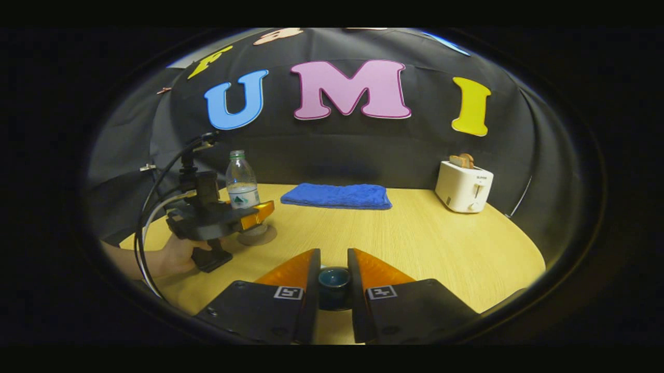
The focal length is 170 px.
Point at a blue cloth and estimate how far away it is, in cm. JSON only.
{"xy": [365, 196], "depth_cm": 53.2}
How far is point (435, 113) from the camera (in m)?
0.434
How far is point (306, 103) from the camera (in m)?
0.514
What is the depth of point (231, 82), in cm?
48.3
